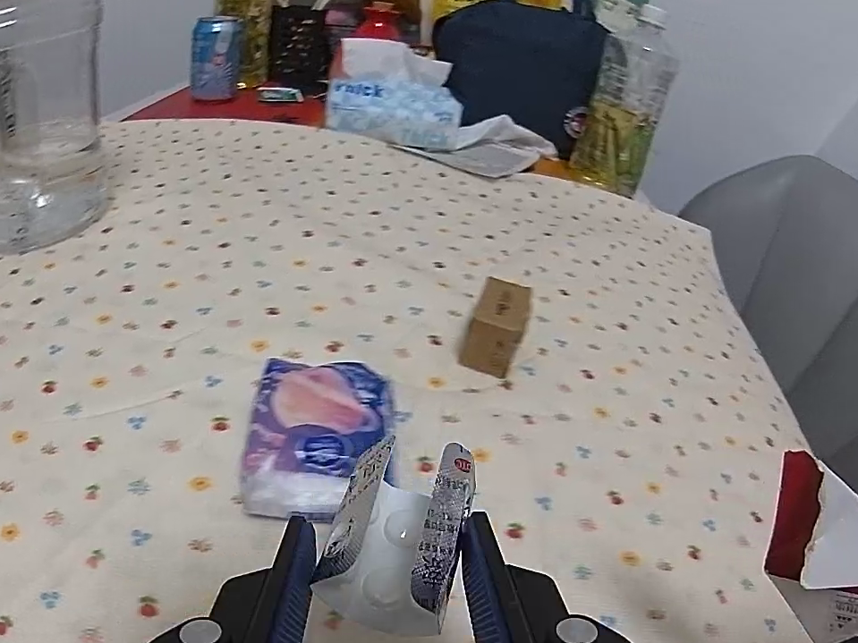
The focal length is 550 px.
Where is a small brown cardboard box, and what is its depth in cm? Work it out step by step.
Pixel: (501, 313)
Edge pixels: (470, 318), (523, 335)
Apparent size = √((523 - 470)² + (335 - 318)²) = 56 px
Real size ≈ 2.7 cm
Distance = focal length · real size / apparent size = 550 · 2.7 / 56 = 26.5 cm
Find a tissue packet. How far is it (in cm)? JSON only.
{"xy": [318, 418], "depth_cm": 21.2}
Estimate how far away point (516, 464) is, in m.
0.24
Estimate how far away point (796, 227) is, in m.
0.53
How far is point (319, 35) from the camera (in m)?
0.71
